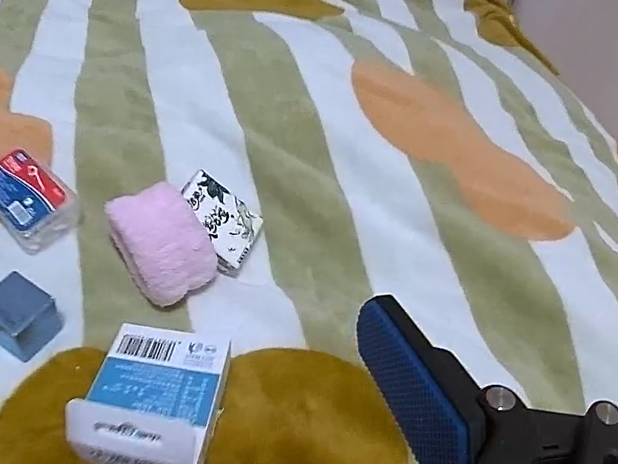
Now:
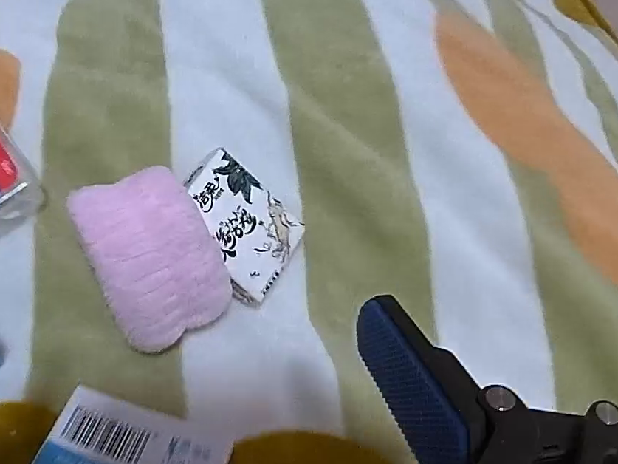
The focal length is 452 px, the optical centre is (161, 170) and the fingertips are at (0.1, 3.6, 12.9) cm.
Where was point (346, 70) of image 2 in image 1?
[284, 112]
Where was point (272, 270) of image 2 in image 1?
[243, 246]
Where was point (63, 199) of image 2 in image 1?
[99, 210]
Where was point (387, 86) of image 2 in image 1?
[314, 120]
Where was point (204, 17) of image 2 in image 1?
[180, 84]
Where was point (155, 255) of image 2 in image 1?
[167, 233]
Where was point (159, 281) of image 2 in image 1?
[170, 250]
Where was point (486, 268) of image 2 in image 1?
[399, 234]
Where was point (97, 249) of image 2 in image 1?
[130, 232]
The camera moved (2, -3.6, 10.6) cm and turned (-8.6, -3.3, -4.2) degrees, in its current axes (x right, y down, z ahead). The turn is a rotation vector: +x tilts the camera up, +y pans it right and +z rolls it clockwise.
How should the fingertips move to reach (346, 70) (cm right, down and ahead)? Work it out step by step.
Same point in image 1: (284, 112)
Lens distortion: too large to triangulate
Depth by eye ~ 24.9 cm
Right of the camera ~ 11.1 cm
Down from the camera ~ -6.0 cm
Offset = (right, down, depth) - fingertips = (11.1, -6.0, 24.9) - (0.1, 3.6, 12.9) = (11.0, -9.6, 12.0) cm
Between the fingers? no
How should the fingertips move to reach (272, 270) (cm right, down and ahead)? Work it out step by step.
Same point in image 1: (243, 246)
Lens distortion: small
Corrected for the turn = (243, 246) rotated by (8.6, 3.3, 4.2) degrees = (265, 185)
Disparity in y = 185 - 270 = -85 px
Pixels from centre = 185 - 170 = 15 px
Depth = (focal length * move down - pixels from centre * move ahead) / disparity = (452 * (-3.6) - 15 * 10.6) / (-85) = (-1627.2 - 159) / (-85) = -1786.2 / (-85) = 21.0 cm
Right of the camera ~ 5.4 cm
Down from the camera ~ 4.8 cm
Offset = (right, down, depth) - fingertips = (5.4, 4.8, 21.0) - (0.1, 3.6, 12.9) = (5.3, 1.2, 8.1) cm
Between the fingers? no
